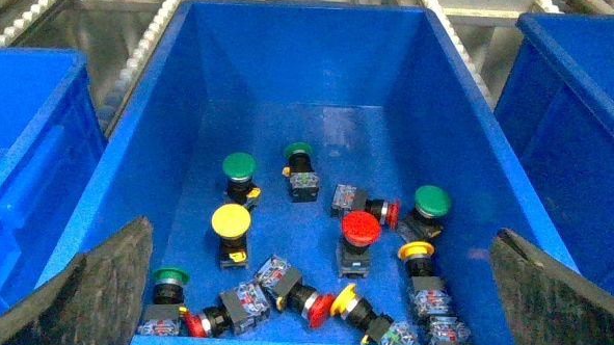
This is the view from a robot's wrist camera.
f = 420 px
Does the green button near (432, 200) sit on the left-hand side of the gripper in this picture? (yes/no) Answer: No.
Must the end effector translate rightward to align with the yellow cap near (232, 219)? (yes/no) Answer: No.
Given the gripper's current pointing direction, how far ahead of the fingertips is the yellow cap near (232, 219) (mm)? Answer: 258 mm.
How far away along the pointing direction is the green button near (432, 200) from the gripper fingertips (mm)? Answer: 277 mm.
